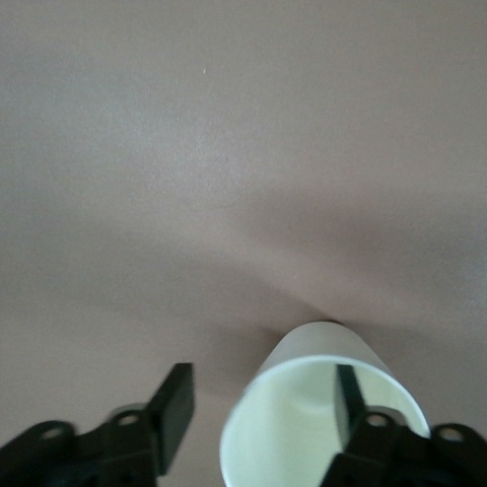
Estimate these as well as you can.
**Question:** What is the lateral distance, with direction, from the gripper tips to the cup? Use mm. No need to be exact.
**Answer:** right by 7mm

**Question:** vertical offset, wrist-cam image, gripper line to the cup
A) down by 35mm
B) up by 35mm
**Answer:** A

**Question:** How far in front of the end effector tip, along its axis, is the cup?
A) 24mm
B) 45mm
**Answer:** A

